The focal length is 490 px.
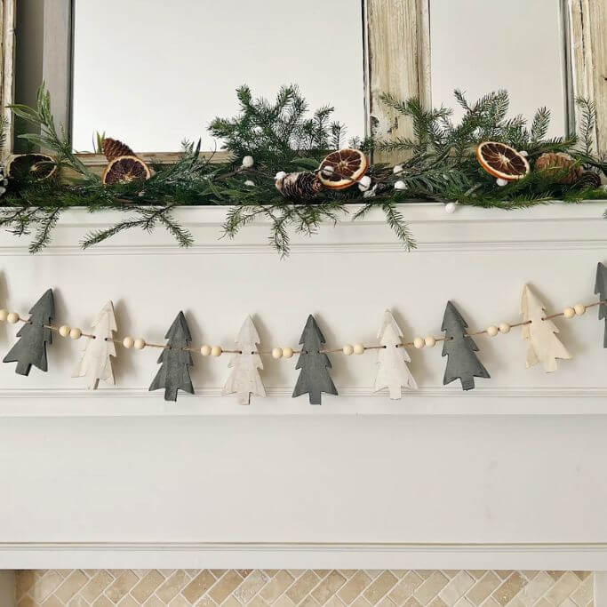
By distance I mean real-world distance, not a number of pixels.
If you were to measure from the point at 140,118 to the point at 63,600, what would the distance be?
988 mm

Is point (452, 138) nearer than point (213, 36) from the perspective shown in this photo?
Yes

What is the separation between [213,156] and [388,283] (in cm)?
42

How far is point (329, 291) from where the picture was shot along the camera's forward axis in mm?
804

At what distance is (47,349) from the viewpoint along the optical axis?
824 millimetres

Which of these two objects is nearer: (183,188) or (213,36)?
(183,188)

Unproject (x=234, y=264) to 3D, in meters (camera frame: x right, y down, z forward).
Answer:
(-0.11, -0.06, 0.81)

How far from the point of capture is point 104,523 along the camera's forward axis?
89cm

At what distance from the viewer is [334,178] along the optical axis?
2.45ft

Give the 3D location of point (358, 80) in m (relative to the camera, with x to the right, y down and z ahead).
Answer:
(0.11, -0.43, 0.94)

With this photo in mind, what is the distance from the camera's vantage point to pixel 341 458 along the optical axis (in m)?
0.88

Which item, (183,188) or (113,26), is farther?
(113,26)

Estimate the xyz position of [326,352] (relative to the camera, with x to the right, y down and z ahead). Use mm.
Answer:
(38, 79, 794)

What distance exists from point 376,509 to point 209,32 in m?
0.96

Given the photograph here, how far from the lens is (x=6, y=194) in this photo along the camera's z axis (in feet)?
2.64

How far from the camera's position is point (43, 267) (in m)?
0.81

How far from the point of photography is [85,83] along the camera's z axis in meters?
0.96

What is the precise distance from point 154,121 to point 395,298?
22.7 inches

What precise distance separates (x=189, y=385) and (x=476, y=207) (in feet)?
1.74

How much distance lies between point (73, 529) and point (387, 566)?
576mm

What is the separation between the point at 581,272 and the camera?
2.60ft
